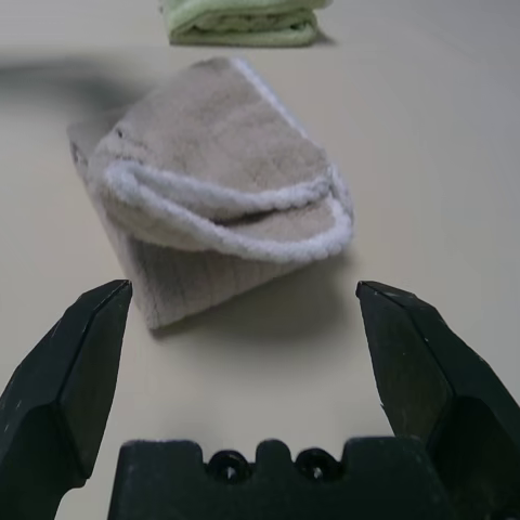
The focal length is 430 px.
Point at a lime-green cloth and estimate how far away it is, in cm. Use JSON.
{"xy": [242, 20], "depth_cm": 39.1}
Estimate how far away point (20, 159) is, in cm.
27.0
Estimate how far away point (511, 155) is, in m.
0.328
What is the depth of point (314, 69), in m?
0.395
